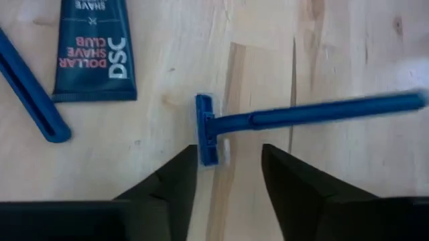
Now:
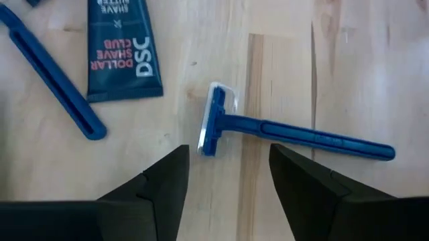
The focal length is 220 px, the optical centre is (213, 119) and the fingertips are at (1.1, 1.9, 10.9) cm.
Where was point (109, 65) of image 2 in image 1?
[80, 64]
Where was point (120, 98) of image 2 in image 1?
[90, 100]
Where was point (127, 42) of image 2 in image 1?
[102, 41]
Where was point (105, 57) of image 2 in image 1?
[76, 55]
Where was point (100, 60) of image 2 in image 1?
[70, 58]
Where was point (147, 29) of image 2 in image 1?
[124, 29]
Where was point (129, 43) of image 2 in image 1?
[104, 42]
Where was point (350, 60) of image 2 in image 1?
[330, 76]
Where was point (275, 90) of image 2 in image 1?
[254, 100]
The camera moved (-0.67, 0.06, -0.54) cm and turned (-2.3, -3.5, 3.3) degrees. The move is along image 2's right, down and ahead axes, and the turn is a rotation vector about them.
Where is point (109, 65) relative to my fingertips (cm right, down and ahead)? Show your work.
In image 1: (80, 64)
Lens distortion: small
Corrected for the turn = (80, 64) rotated by (2.3, 3.5, -3.3) degrees = (93, 64)
Shift in x = 93 - 109 = -16 px
Pixels from centre = 93 - 213 = -120 px
Depth = (focal length * move right - pixels from centre * move ahead) / shift = (220 * (-0.67) - (-120) * (-0.54)) / (-16) = (-147.4 - 64.8) / (-16) = -212.2 / (-16) = 13.3 cm
Right of the camera = (x - centre x) * depth / focal length = (109 - 213) * 13.3 / 220 = -6.3 cm
Down from the camera = (y - centre y) * depth / focal length = (65 - 119) * 13.3 / 220 = -3.3 cm
From the fingertips = (right, down, depth) - fingertips = (-6.3, -3.3, 13.3) - (1.1, 1.9, 10.9) = (-7.4, -5.2, 2.4) cm
Between the fingers? no
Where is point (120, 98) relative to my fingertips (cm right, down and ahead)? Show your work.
In image 1: (90, 100)
Lens distortion: small, but the parallax is too slight for a reliable depth
Depth ~ 13.1 cm
Right of the camera = (x - centre x) * depth / focal length = (120 - 213) * 13.1 / 220 = -5.5 cm
Down from the camera = (y - centre y) * depth / focal length = (98 - 119) * 13.1 / 220 = -1.3 cm
From the fingertips = (right, down, depth) - fingertips = (-5.5, -1.3, 13.1) - (1.1, 1.9, 10.9) = (-6.6, -3.2, 2.2) cm
Between the fingers? no
